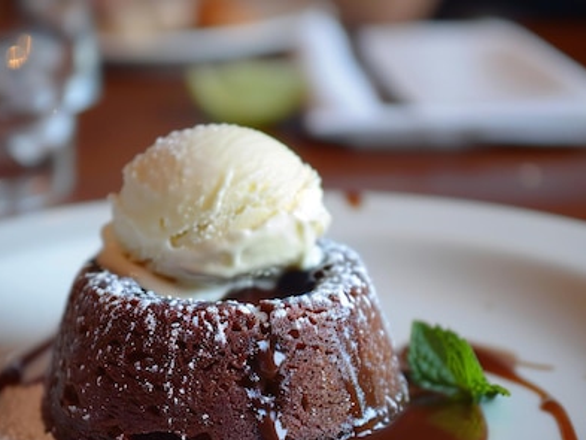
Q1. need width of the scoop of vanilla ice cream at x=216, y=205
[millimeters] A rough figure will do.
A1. 47 millimeters

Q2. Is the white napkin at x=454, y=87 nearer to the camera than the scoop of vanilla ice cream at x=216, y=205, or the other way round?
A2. the scoop of vanilla ice cream

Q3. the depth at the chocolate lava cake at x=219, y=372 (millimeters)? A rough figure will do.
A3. 367 millimeters

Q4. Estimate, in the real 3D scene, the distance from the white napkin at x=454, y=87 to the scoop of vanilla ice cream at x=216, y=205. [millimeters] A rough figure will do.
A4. 319 millimeters

